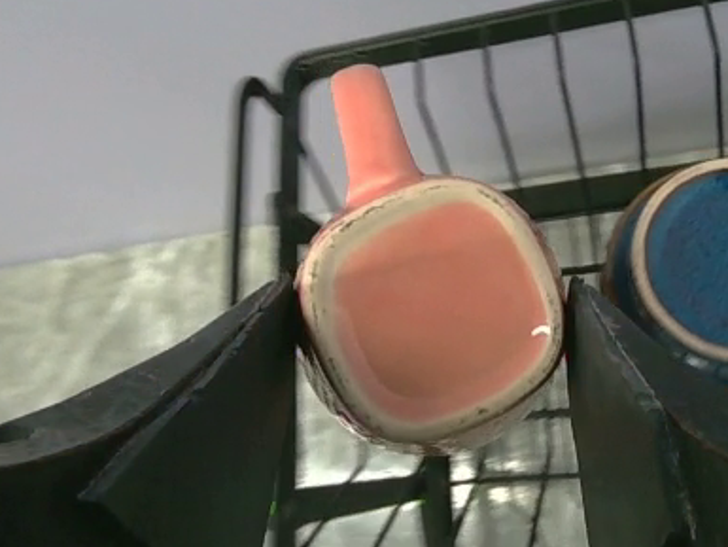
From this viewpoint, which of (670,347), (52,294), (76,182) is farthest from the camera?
(52,294)

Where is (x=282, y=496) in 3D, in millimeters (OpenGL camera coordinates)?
(-24, -66, -234)

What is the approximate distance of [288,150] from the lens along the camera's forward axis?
0.840ft

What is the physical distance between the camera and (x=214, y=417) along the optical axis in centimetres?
10.3

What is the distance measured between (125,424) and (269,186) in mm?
420

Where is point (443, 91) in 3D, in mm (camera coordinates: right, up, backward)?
(42, 96, -385)

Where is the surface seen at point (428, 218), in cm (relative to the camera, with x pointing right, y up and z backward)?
(1.2, 1.0, -13.5)

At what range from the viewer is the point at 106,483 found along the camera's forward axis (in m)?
0.074

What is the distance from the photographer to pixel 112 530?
0.076 m

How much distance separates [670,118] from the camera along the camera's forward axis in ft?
1.323

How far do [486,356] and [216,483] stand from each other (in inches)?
1.97

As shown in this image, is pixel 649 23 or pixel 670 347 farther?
pixel 649 23

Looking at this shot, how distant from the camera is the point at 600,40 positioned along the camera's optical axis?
336mm

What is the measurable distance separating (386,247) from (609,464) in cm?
5.5

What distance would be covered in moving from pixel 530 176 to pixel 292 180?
0.247m

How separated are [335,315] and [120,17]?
0.786 ft

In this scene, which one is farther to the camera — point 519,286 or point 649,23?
point 649,23

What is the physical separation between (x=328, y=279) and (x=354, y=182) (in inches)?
0.84

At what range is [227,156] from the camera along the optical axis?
455 millimetres

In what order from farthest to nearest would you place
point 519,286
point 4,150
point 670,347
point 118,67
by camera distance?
point 4,150 > point 118,67 > point 670,347 > point 519,286

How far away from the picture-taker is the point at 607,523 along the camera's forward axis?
10.3cm

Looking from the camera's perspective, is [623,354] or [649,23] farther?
[649,23]

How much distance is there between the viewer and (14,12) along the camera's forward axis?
0.318 m
